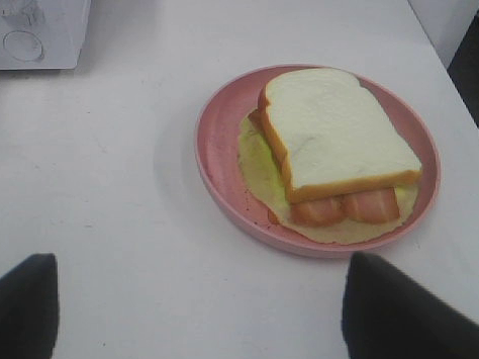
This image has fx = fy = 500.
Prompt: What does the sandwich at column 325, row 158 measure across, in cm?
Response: 12.9

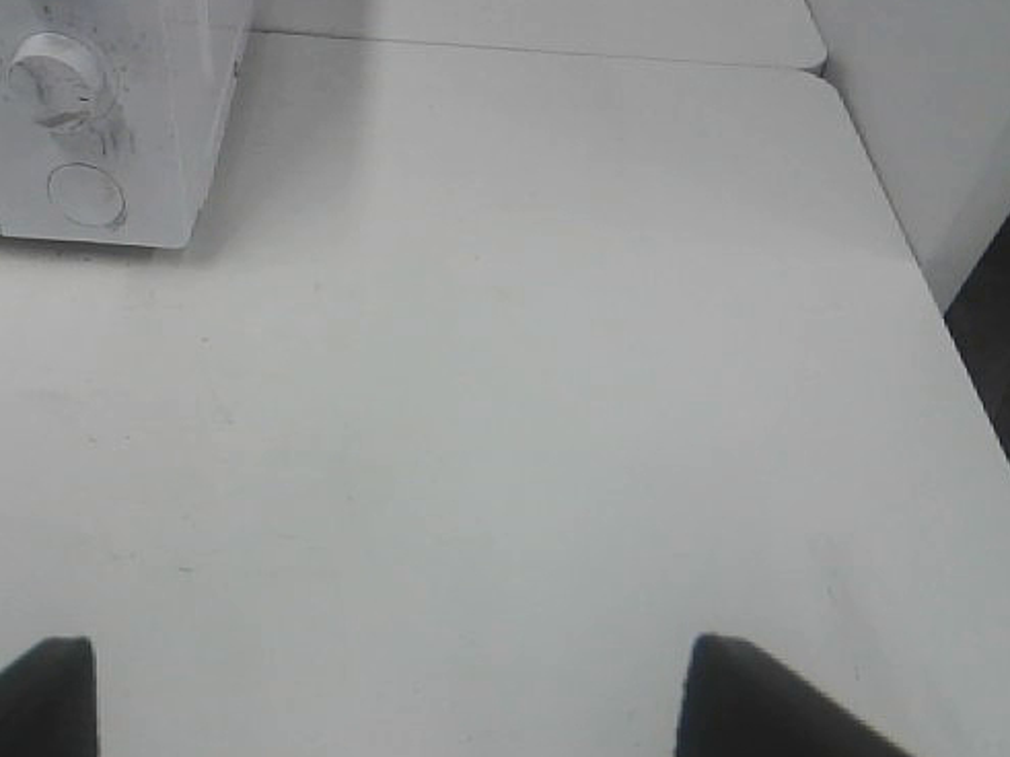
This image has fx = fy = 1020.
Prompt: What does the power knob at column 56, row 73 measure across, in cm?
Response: 3.4

